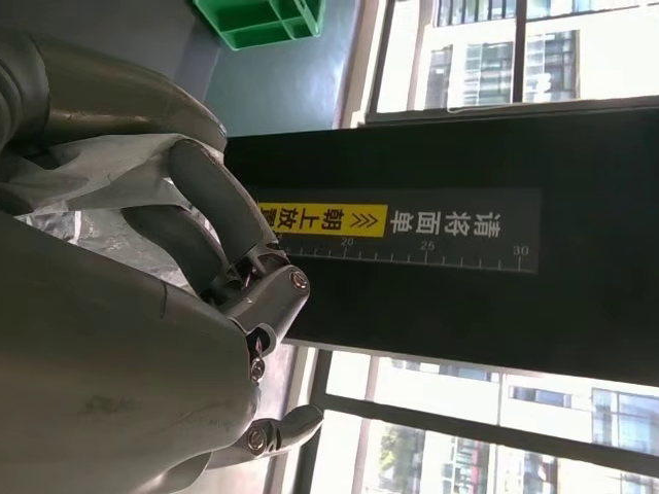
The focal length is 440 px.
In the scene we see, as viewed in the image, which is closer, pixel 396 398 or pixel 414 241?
pixel 414 241

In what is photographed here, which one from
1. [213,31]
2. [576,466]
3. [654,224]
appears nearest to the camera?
[654,224]

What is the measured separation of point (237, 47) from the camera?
1.610ft

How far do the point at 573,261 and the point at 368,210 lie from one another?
0.116m

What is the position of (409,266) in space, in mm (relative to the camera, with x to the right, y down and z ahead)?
(46, 11, 263)

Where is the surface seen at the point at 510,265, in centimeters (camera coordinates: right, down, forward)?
(9.7, 1.0, 24.7)

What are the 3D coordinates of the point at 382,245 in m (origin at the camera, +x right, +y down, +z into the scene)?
(0.032, -0.001, 0.272)

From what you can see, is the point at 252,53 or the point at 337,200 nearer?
the point at 337,200

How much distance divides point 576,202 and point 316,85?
61.9 centimetres

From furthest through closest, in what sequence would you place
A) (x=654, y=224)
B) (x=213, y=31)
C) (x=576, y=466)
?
(x=576, y=466) → (x=213, y=31) → (x=654, y=224)

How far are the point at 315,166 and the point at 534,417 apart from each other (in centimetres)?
222.8

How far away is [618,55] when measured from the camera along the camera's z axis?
2.723m

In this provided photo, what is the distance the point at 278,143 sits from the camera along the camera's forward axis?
32.3 cm

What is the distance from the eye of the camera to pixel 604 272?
0.758ft

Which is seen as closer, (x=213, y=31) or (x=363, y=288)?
(x=363, y=288)

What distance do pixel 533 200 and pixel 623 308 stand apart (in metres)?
0.070

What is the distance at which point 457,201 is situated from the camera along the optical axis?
0.267 metres

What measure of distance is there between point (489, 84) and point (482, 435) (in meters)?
2.152

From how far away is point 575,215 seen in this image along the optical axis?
24.5cm

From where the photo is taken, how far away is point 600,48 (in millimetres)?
2782

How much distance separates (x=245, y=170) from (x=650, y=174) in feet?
0.798

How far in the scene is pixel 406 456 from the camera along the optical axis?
7.397ft

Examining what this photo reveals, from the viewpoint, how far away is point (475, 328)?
0.791 ft
